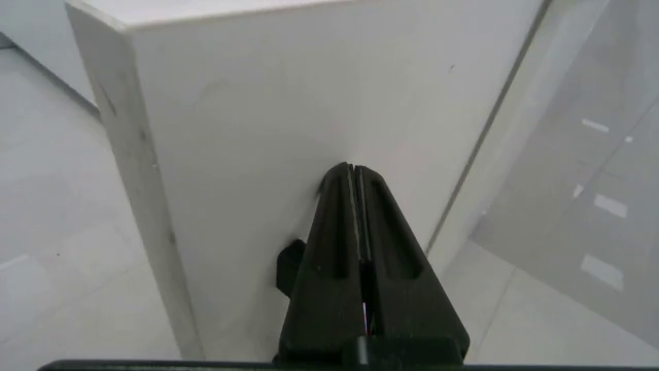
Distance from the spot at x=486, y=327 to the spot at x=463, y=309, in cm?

About 6.5 cm.

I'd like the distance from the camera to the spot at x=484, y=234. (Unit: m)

Approximately 0.951 m.

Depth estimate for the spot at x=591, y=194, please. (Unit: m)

About 0.745 m.

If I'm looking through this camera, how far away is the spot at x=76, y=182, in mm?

It's 1110 mm away.

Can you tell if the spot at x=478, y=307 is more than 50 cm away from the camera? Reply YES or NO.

YES.

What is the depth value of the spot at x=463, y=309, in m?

Depth: 0.866 m.

